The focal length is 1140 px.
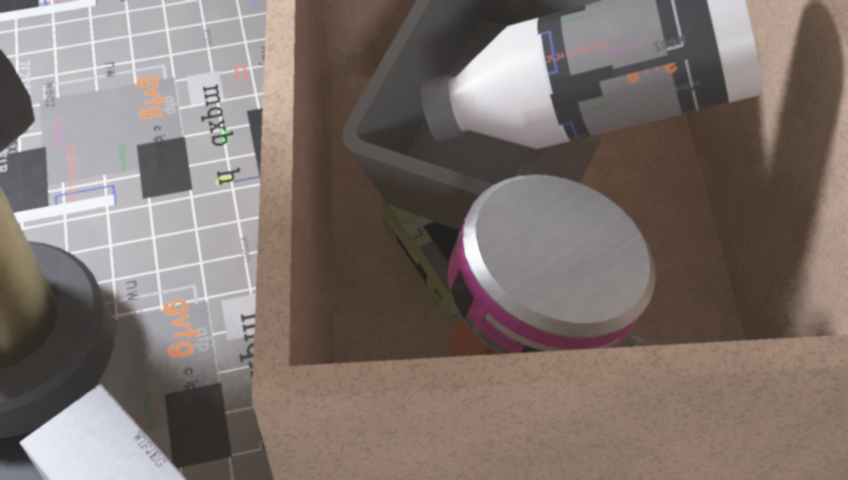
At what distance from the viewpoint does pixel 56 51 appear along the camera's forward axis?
80.5 cm

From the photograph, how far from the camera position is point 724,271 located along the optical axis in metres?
0.68

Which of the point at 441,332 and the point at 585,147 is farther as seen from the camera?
the point at 441,332

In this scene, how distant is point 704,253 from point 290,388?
0.37m

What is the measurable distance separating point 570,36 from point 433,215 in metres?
0.15

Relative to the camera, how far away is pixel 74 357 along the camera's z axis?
2.015 feet

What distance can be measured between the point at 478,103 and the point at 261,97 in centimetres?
28.8

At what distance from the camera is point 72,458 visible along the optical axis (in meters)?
0.43

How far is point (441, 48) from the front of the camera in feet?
2.11

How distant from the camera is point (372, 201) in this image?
716mm

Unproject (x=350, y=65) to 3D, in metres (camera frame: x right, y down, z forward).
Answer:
(-0.050, -0.118, 0.772)

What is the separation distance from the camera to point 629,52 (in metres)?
0.49

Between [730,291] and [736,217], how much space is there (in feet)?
0.15

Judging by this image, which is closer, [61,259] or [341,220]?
[61,259]

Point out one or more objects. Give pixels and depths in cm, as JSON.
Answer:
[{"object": "can", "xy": [549, 268], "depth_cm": 47.0}]

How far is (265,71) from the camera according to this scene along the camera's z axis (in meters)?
0.48

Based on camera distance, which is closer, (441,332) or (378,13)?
(441,332)

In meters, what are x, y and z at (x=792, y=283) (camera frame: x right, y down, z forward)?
(0.184, 0.022, 0.568)
